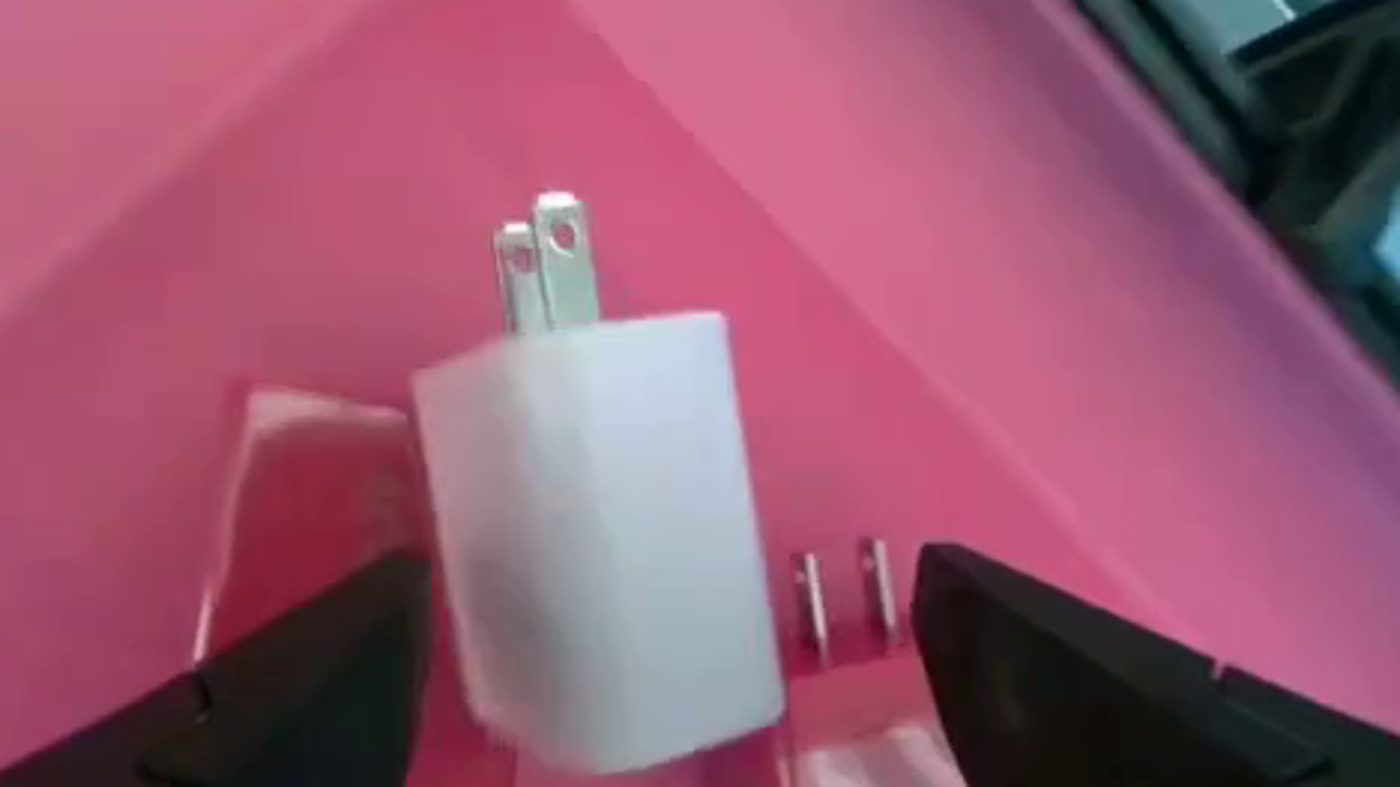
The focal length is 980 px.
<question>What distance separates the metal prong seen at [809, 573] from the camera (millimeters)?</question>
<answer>Roughly 175 millimeters.</answer>
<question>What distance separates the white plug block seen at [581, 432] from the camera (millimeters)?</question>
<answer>Roughly 100 millimeters.</answer>
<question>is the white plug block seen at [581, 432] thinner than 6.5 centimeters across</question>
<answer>Yes</answer>
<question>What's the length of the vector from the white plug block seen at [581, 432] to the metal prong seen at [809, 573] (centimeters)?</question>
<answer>Estimated: 8.9 centimeters.</answer>
